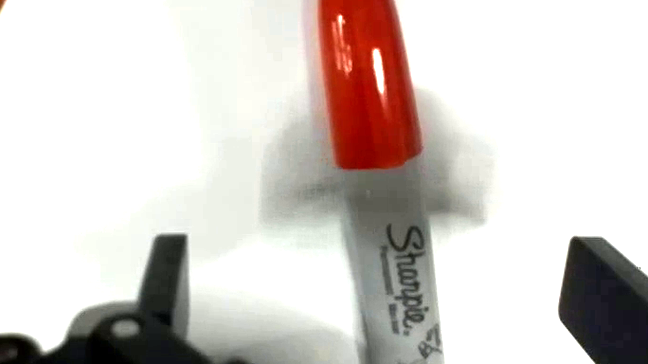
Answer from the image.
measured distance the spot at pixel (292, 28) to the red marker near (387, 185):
4.8 centimetres.
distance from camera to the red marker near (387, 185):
18.2 centimetres.
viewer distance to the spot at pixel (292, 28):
18.3 centimetres.
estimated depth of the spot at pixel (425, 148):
19.9 centimetres.
